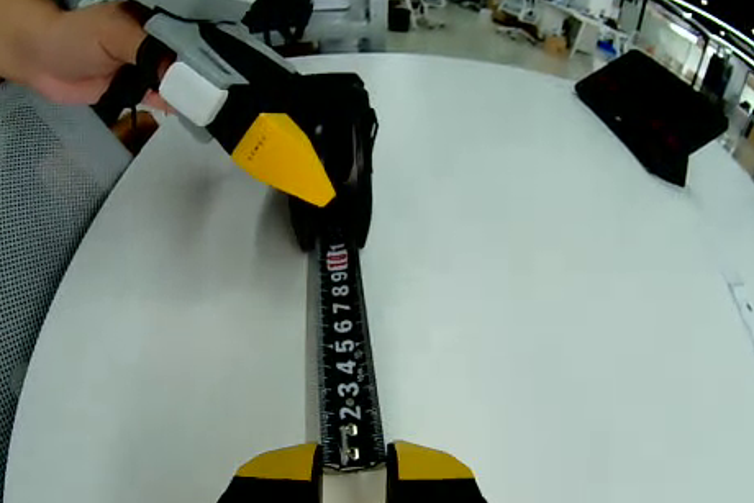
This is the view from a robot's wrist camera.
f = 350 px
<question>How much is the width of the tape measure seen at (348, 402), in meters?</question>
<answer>0.020</answer>
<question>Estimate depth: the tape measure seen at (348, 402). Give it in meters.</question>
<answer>0.120</answer>
